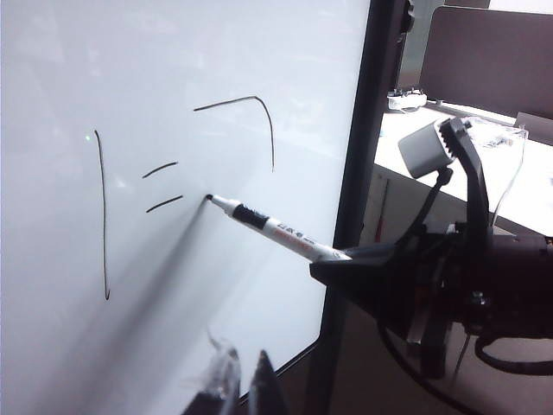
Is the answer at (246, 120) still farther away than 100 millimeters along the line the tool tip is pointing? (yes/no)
yes

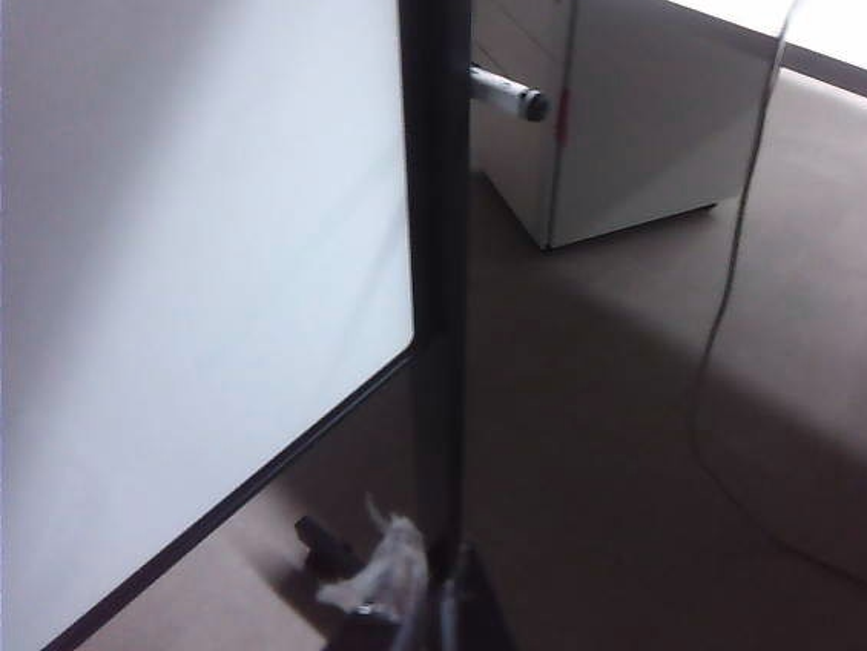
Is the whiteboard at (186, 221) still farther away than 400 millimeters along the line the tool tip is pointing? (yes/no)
no

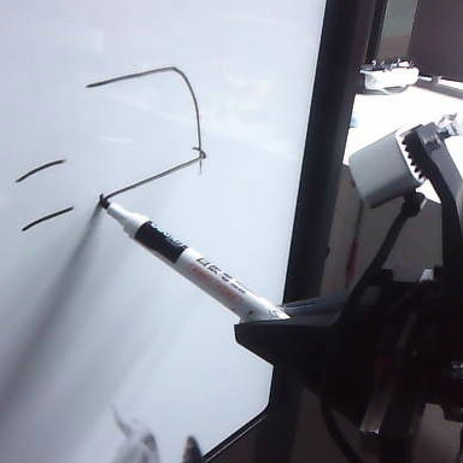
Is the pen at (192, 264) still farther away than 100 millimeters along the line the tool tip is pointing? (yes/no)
yes

